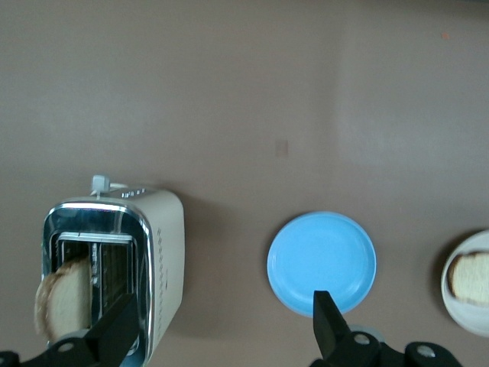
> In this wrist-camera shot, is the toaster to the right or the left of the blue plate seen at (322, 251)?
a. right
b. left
b
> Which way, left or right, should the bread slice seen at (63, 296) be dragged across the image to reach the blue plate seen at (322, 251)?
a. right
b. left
a
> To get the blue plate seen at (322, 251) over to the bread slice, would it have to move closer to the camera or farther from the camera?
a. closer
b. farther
a
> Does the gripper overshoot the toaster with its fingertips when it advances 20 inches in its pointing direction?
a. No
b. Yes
b
